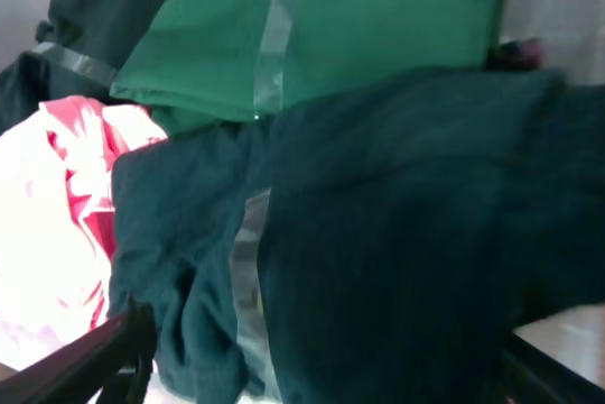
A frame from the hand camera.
Prompt: What is the projected distance from the fingertips to the green garment at column 360, row 39 along the approach direction, in m? Roughly is fine.
Response: around 0.09 m

Prompt: What is the projected distance from the fingertips to the pink garment at column 29, row 194 along the approach direction, in m? Roughly is fine.
Response: around 0.11 m

Prompt: In the gripper's frame, what is the left/right and up/down move toward the green garment at column 360, row 39, in m? Roughly is fine.
Response: right 0.02 m, up 0.07 m

Prompt: Need the left-right offset of the pink garment at column 29, row 194 wrt the fingertips. I need it in m. Roughly is fine.
Response: left 0.15 m

